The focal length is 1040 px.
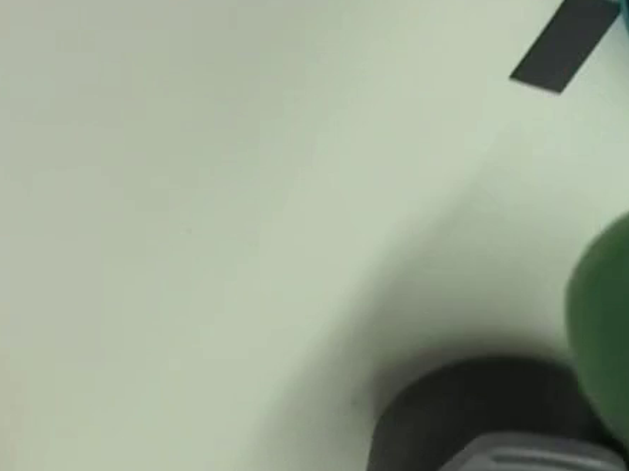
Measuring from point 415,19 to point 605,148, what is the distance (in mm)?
79

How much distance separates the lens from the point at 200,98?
0.369 meters

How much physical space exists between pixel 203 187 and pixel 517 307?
12.2 centimetres

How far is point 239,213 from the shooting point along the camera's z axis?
1.268 feet

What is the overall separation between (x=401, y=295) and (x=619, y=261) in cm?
25.8

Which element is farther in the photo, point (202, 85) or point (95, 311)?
point (95, 311)

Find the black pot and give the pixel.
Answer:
[447,430]

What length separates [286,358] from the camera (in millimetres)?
413

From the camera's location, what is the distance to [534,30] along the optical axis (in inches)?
13.47

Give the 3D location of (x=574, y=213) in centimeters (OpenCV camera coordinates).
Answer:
(9.3, -0.9, 37.0)

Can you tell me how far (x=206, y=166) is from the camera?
37.9 cm

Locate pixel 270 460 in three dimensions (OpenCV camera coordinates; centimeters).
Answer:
(-1.8, 9.4, 43.7)

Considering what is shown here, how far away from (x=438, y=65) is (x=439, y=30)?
0.038 feet

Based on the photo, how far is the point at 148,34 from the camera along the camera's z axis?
0.361 meters

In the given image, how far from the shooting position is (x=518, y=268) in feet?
1.258

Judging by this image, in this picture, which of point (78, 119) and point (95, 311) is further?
point (95, 311)

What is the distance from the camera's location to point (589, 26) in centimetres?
33.8

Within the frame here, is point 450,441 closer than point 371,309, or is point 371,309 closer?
point 450,441
